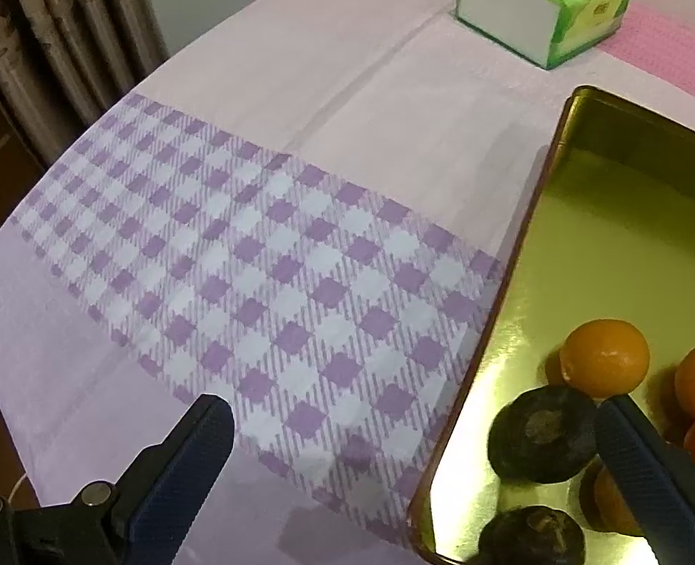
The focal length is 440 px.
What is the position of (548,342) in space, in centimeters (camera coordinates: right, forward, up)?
(8.8, 17.9, -2.7)

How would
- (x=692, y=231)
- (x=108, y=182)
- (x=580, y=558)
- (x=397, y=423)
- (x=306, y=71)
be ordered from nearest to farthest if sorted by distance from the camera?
(x=580, y=558) < (x=397, y=423) < (x=692, y=231) < (x=108, y=182) < (x=306, y=71)

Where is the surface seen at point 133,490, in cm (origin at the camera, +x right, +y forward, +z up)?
(-4.4, 7.3, -4.0)

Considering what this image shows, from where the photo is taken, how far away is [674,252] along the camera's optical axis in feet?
0.63

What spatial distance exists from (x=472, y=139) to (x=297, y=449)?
0.625ft

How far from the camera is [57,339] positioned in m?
0.20

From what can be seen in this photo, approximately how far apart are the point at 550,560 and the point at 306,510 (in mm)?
94

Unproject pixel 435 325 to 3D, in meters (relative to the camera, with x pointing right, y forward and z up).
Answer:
(0.038, 0.190, -0.019)

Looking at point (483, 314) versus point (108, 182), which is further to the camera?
point (108, 182)

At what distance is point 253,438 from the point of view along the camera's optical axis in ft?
0.57

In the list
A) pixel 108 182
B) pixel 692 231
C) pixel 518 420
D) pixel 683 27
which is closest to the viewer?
pixel 518 420

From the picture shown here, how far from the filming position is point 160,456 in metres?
0.08

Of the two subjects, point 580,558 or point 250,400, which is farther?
point 250,400

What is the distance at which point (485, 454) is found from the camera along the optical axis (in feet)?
0.53

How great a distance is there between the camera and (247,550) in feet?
0.50

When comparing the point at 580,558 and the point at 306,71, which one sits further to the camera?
the point at 306,71

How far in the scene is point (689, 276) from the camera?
0.606 feet

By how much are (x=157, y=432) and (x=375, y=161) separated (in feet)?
0.58

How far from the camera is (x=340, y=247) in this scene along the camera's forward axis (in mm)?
211

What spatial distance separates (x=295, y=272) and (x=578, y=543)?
165 mm

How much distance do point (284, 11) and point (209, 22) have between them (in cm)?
59.1

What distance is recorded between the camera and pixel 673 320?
0.17 m

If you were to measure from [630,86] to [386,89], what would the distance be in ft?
0.63
